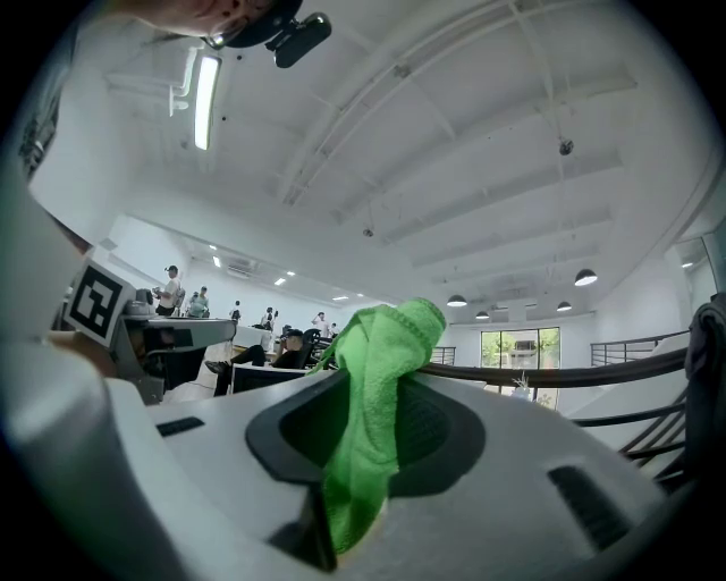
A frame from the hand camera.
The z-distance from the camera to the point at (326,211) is 3.47 meters.
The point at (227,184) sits 2.38 meters from the camera.
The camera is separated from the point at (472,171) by 2.14 meters.
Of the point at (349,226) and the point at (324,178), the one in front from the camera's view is the point at (324,178).
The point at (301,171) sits 2.30 meters from the camera.
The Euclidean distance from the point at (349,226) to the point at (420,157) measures 2.18 meters.
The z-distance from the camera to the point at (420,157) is 2.08 meters.
